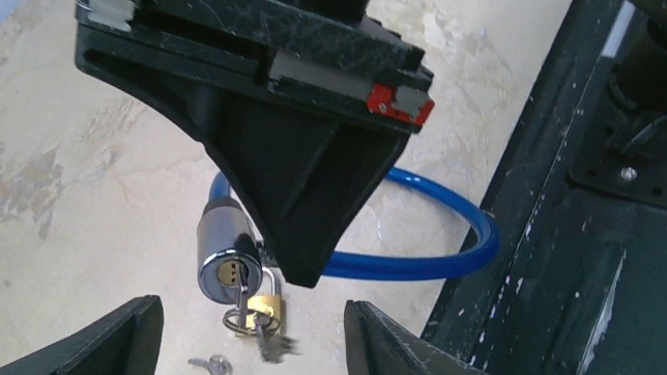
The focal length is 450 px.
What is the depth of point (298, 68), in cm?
11.8
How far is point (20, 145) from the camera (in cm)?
52.2
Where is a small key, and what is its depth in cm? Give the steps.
Pixel: (218, 366)
Opposite edges: (194, 365), (230, 365)
Apparent size = 230 - 194 = 36 px
Actual size ≈ 2.9 cm
Distance from the camera = focal length * actual size / apparent size = 450 * 2.9 / 36 = 36.2 cm
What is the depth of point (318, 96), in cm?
12.3
